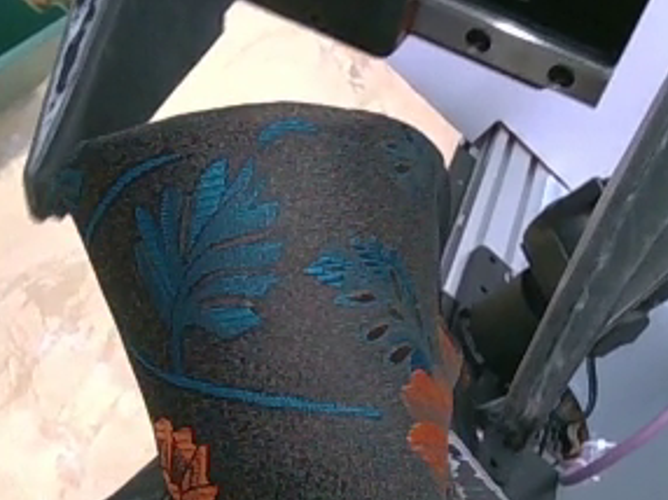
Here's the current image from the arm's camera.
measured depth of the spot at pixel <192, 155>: 3.8 in.
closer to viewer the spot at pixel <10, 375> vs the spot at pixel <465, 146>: The spot at pixel <10, 375>.
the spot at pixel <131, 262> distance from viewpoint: 3.9 in.
